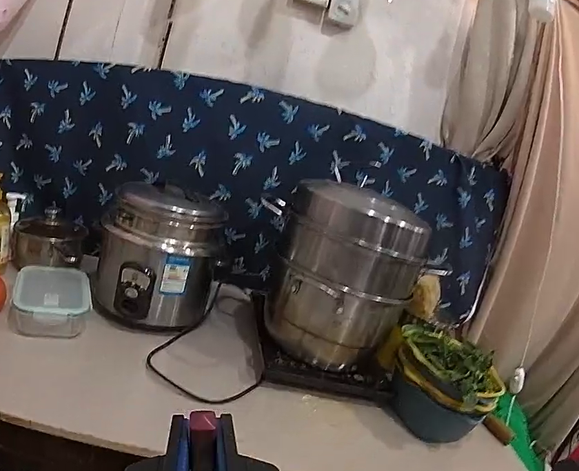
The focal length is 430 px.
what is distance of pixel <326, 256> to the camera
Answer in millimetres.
That's 730 millimetres.
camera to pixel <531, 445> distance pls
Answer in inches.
Somewhere near 41.6 inches.
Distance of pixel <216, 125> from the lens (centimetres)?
97.7 centimetres or so.
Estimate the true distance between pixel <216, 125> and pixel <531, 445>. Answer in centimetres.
About 129.0 centimetres, straight-line.
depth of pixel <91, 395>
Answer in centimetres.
The depth is 55.0 centimetres.
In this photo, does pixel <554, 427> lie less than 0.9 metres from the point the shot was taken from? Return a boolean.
false
